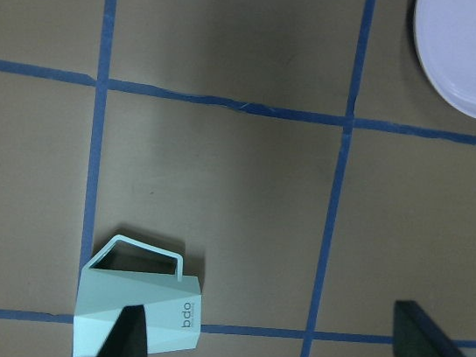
- alignment move for the cup at column 168, row 312?
(a) right by 0.073 m, up by 0.092 m (b) left by 0.073 m, up by 0.092 m (c) right by 0.073 m, down by 0.092 m (d) left by 0.073 m, down by 0.092 m
- (d) left by 0.073 m, down by 0.092 m
- Which ways, and how much each, should the gripper shift so its fingertips land on the plate at column 469, row 38?
(a) left by 0.220 m, down by 0.158 m, forward by 0.269 m (b) right by 0.220 m, down by 0.158 m, forward by 0.269 m (c) right by 0.220 m, up by 0.158 m, forward by 0.269 m (d) left by 0.220 m, up by 0.158 m, forward by 0.269 m
- (c) right by 0.220 m, up by 0.158 m, forward by 0.269 m
